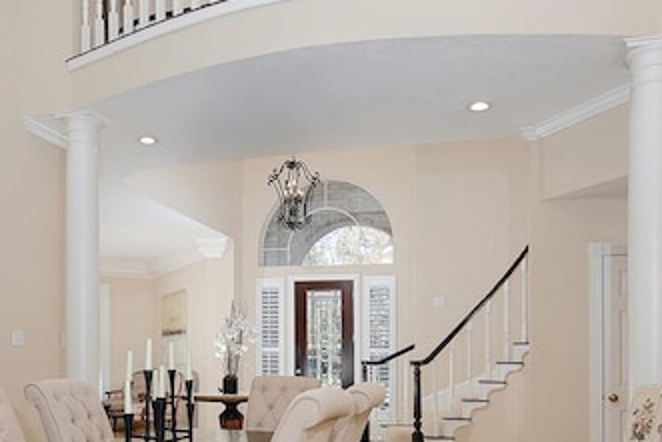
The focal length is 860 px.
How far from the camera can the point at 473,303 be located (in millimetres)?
9058

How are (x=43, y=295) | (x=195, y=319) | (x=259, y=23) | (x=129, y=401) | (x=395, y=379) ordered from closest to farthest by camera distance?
(x=129, y=401) → (x=259, y=23) → (x=43, y=295) → (x=395, y=379) → (x=195, y=319)

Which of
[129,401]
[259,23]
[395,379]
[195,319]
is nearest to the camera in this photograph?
[129,401]

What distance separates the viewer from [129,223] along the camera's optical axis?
9.21 meters

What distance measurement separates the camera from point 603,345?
21.0 feet

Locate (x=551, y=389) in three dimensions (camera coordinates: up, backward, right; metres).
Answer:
(-1.21, -6.35, 1.56)

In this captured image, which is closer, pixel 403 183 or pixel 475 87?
pixel 475 87

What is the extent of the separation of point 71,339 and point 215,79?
202 cm

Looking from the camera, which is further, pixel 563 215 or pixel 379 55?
pixel 563 215

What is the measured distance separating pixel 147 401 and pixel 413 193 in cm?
685

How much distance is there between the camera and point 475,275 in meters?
9.06

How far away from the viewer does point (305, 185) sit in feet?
31.7

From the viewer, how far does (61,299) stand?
592cm

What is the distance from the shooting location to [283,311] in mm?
10495

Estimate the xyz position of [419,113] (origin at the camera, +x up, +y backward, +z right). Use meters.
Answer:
(0.70, -5.75, 0.56)

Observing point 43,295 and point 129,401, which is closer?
point 129,401

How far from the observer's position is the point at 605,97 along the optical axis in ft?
18.4

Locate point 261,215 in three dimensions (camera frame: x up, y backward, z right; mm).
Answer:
(72, -10541, -868)

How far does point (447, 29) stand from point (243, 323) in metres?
5.11

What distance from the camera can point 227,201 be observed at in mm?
10105

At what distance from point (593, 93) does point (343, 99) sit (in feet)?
5.01

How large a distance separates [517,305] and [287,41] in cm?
458

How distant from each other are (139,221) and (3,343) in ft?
13.1
